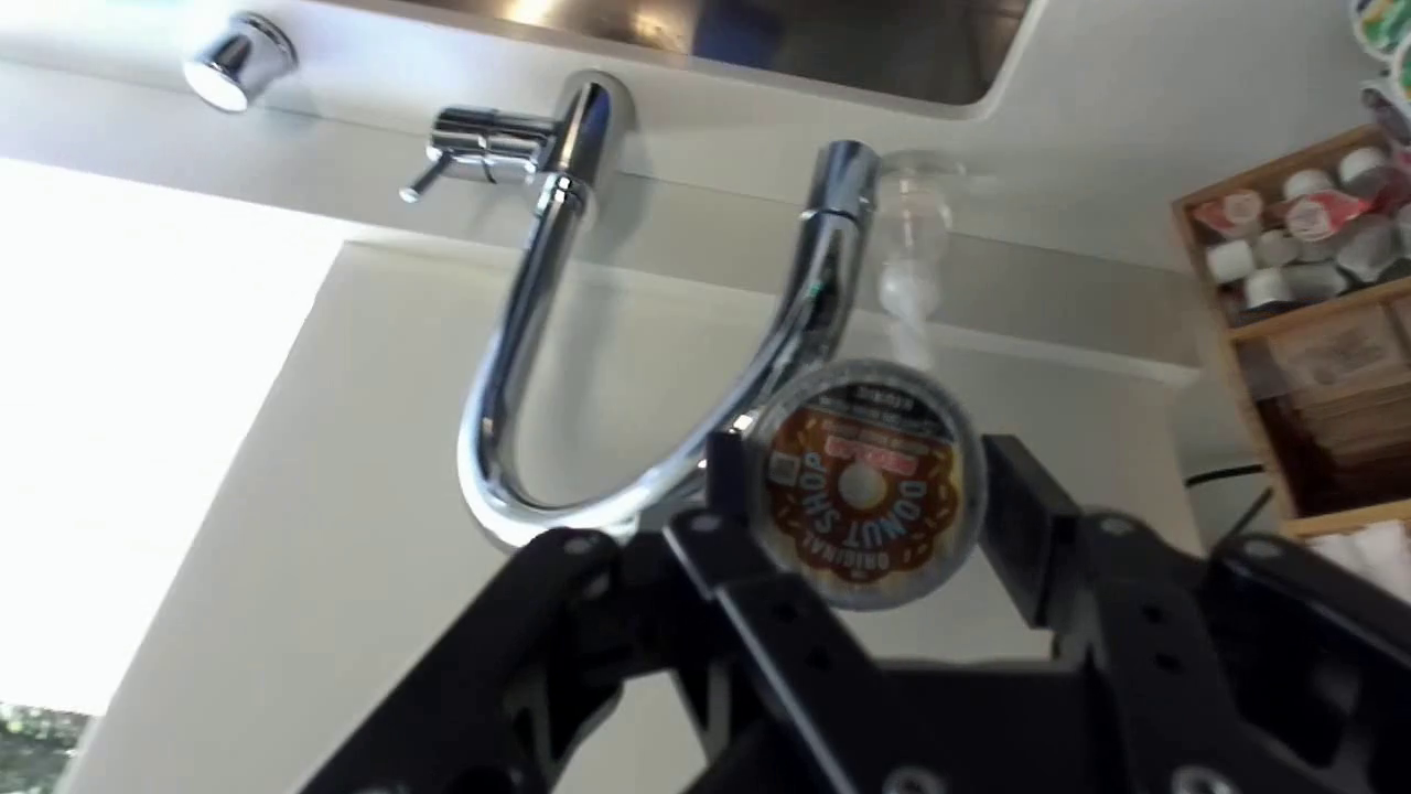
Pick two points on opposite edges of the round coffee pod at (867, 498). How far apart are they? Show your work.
True span ≈ 5.0 cm
Edge pixels: (857, 358), (875, 610)
Span in pixels = sqrt((875 - 857)^2 + (610 - 358)^2) = 253 px
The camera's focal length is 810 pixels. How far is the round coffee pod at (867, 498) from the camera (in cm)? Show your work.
Depth = focal length * true span / span in pixels = 810 * 5.0 / 253 = 16.0 cm
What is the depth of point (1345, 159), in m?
0.556
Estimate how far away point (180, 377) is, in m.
0.687
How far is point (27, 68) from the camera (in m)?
0.627
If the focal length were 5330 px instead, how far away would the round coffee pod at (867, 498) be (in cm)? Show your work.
Depth = focal length * true span / span in pixels = 5330 * 5.0 / 253 = 105.3 cm
